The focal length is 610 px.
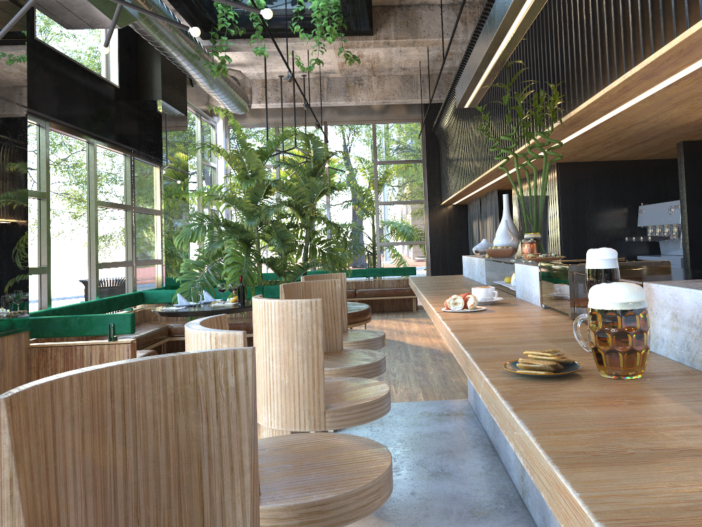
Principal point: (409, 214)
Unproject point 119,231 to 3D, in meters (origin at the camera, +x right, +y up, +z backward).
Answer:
(-3.55, -0.21, -7.46)

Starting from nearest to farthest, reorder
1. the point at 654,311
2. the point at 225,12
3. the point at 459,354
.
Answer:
the point at 654,311 < the point at 459,354 < the point at 225,12

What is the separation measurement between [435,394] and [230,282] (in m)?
3.19

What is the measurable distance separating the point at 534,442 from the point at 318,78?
36.3 ft

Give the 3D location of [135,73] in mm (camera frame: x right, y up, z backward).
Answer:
(-3488, 1794, -7752)

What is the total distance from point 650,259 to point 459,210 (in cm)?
665

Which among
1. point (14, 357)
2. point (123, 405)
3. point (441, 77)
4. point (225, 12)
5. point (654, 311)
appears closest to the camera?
point (123, 405)

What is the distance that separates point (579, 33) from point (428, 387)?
11.1ft

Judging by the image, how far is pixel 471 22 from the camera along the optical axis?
806cm

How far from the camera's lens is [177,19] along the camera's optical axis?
646 cm

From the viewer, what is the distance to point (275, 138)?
8.88 metres

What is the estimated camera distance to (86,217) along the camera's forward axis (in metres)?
6.64

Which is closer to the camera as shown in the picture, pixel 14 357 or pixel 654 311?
pixel 654 311

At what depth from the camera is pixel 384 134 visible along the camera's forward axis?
40.1 feet

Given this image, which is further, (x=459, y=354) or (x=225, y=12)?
(x=225, y=12)

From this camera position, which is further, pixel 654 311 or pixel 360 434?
pixel 360 434

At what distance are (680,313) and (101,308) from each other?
653 centimetres

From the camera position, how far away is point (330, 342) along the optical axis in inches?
136

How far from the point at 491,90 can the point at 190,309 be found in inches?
147

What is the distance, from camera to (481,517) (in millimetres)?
2556

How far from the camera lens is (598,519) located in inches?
21.9

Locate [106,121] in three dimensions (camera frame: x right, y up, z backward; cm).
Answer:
(-342, 105, -688)

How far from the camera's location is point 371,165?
12.2 metres
